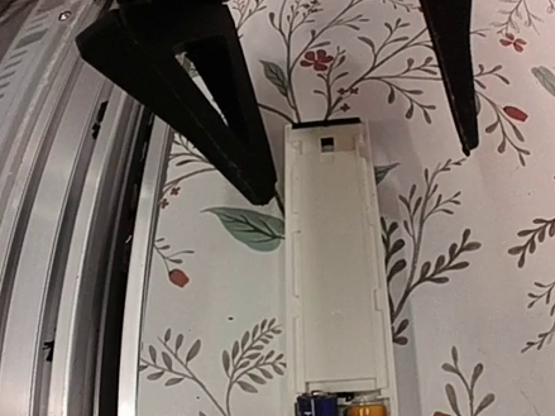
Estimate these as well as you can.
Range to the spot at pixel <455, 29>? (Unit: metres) About 0.090 metres
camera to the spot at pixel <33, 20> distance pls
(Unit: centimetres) About 28.8 centimetres
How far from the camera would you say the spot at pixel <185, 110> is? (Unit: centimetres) About 12.1 centimetres
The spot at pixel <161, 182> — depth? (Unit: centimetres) About 17.8 centimetres
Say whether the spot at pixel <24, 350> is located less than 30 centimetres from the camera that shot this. Yes
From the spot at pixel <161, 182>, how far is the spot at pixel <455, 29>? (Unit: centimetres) About 13.0 centimetres
